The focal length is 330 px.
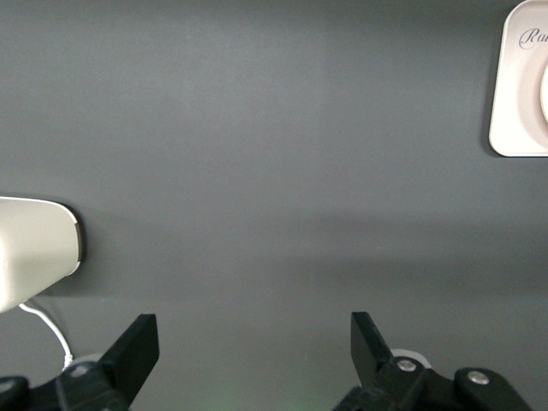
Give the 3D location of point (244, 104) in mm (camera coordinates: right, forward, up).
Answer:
(-51, 522, 166)

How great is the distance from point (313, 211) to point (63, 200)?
0.428m

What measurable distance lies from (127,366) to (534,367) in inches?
29.73

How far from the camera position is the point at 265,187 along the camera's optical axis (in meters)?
0.550

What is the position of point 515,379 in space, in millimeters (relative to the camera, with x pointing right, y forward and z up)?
(445, 613, -317)

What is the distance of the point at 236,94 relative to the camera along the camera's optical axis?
519 mm

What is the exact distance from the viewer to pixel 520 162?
1.735ft

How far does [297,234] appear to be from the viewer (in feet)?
1.857

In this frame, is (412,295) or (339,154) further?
(412,295)

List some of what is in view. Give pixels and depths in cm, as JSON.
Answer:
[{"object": "tray", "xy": [515, 85], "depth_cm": 50.4}]

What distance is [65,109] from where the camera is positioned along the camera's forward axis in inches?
20.92

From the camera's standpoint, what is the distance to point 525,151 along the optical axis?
1.717 feet

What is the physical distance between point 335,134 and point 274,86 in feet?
0.400

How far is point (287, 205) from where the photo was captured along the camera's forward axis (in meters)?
0.555

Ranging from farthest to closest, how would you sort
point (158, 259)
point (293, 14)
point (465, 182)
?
point (158, 259) > point (465, 182) > point (293, 14)

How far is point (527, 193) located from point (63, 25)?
0.781m

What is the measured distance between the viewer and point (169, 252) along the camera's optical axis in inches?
22.84

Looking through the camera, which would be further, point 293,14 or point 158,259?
point 158,259
